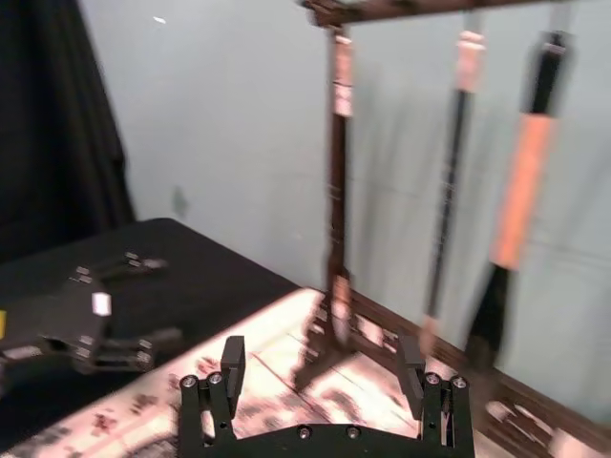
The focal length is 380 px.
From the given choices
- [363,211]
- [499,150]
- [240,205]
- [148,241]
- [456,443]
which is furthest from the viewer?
[148,241]

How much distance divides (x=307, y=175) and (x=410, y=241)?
0.485 ft

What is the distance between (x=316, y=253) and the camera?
0.485m

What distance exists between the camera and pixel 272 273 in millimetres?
591

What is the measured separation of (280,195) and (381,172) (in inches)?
6.24

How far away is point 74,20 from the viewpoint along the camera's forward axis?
754 millimetres

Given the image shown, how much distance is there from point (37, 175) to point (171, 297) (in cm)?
50.4

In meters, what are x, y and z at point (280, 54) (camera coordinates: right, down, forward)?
(-0.027, -0.200, 0.430)

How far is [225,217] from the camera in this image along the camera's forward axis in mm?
594

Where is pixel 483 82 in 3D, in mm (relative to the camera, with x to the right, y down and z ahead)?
(143, -117, 297)

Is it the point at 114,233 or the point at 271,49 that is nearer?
the point at 271,49

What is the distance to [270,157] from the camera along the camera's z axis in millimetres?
488

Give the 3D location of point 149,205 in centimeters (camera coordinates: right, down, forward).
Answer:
(-31.4, -4.8, 76.4)

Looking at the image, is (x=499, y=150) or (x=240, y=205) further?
(x=240, y=205)

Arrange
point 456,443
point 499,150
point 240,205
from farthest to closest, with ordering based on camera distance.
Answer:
point 240,205
point 499,150
point 456,443

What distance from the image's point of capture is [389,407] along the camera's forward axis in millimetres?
362

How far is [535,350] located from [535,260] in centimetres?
8.5

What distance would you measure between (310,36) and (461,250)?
0.878 feet

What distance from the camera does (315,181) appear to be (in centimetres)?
45.0

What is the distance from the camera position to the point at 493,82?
0.962ft

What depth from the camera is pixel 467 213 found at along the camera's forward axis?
0.337 m

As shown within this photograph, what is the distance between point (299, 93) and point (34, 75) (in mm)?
653
